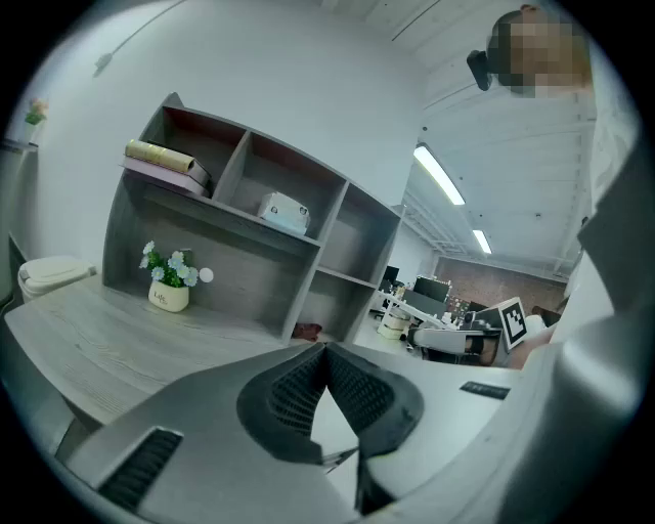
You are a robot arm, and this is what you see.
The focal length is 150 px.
Which one is farther, camera-wise: the spot at pixel [336, 232] or the spot at pixel [432, 151]?
A: the spot at pixel [432, 151]
B: the spot at pixel [336, 232]
Answer: A
In terms of distance to the camera, which is greater: the spot at pixel [383, 172] or the spot at pixel [454, 252]?
A: the spot at pixel [383, 172]
B: the spot at pixel [454, 252]
Answer: B
Can you measure the spot at pixel [298, 375] to the spot at pixel [247, 264]?
A: 489 millimeters
B: 232 millimeters
C: 337 millimeters
Answer: A
How far into the scene is the spot at pixel [247, 264], counting from the camera?
A: 250 millimeters
B: 481 millimeters
C: 928 millimeters
Answer: B
depth of the spot at pixel [298, 375]
A: 67 millimeters
B: 47 millimeters
Answer: A
What depth does the camera see the spot at pixel [337, 217] at?
A: 2950 millimeters
B: 1716 millimeters
C: 998 millimeters
D: 580 millimeters
Answer: D
If I drew a straight line from the spot at pixel [432, 151] to the spot at pixel [336, 232], how long would it be?
A: 1816 millimeters
B: 3878 millimeters
Answer: A
